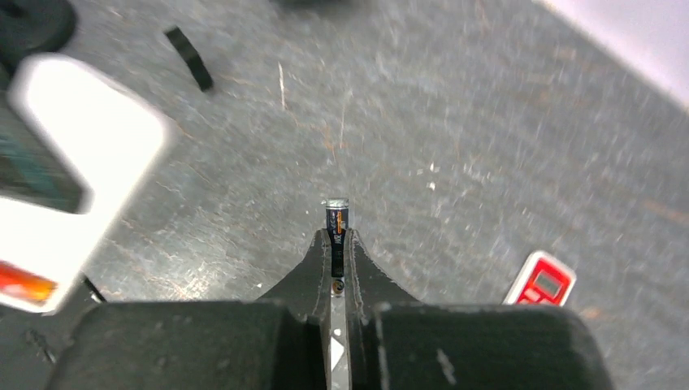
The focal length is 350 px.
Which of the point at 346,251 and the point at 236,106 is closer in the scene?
the point at 346,251

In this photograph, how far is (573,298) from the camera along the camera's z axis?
1.324 feet

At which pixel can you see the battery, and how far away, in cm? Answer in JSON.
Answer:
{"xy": [335, 213], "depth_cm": 14.3}

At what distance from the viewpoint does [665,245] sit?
0.431 meters

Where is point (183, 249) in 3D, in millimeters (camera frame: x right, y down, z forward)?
(-178, 61, 390)

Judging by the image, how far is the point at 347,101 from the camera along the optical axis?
458 mm

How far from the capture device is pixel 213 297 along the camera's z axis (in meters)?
0.377

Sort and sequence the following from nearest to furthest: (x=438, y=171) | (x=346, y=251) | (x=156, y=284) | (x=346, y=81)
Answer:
(x=346, y=251) < (x=156, y=284) < (x=438, y=171) < (x=346, y=81)

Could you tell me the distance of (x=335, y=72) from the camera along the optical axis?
1.541 feet

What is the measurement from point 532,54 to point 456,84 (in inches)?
5.17

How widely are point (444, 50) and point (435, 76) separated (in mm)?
47

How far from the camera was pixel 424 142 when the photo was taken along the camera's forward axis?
449 millimetres

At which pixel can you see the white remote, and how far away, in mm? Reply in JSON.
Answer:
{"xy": [73, 162], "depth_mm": 149}

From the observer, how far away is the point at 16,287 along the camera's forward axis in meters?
0.175

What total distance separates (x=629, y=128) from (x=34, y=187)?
0.626m

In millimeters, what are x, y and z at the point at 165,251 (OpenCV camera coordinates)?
(-197, 62, 388)

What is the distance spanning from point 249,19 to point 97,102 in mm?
404

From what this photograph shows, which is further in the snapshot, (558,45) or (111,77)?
(558,45)

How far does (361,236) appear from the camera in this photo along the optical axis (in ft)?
1.336
